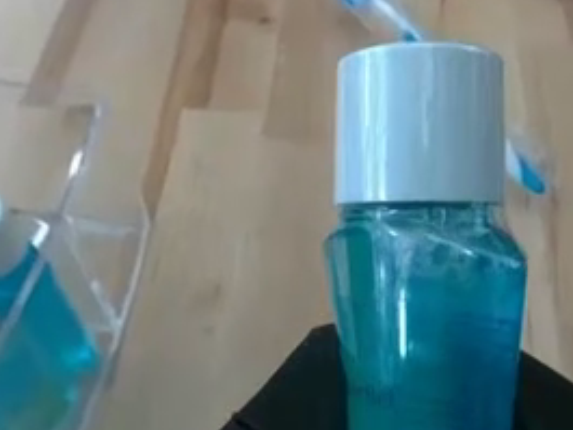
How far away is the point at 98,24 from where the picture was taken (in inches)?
16.54

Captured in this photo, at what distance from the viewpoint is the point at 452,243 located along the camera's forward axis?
0.08 metres

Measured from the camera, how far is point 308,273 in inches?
12.02

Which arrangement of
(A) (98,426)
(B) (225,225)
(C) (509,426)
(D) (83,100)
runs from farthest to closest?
(D) (83,100) > (B) (225,225) > (A) (98,426) > (C) (509,426)

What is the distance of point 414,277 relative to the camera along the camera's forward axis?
79mm

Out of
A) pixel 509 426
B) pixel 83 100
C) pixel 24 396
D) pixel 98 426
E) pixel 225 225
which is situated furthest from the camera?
pixel 83 100

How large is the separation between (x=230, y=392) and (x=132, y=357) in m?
0.04

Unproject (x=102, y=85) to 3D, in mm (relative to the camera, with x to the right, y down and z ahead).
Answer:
(-98, -69, 387)

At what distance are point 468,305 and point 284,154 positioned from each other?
0.27 meters

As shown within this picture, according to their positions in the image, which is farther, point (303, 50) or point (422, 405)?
point (303, 50)

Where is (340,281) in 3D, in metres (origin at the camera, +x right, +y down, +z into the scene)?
(0.007, 0.008, 0.088)

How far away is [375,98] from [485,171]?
0.02 metres

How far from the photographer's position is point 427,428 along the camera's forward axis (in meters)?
0.08

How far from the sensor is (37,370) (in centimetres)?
24.0

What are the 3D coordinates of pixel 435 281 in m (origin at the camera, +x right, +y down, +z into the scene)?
(0.017, 0.008, 0.079)

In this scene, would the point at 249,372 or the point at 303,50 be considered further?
the point at 303,50

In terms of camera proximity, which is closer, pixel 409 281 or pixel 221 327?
pixel 409 281

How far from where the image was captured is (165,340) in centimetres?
29.1

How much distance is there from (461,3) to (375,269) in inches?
14.49

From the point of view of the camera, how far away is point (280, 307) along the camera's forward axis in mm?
296

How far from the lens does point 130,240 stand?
32.3cm

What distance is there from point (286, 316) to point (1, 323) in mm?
117

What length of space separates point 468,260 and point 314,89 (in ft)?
1.00
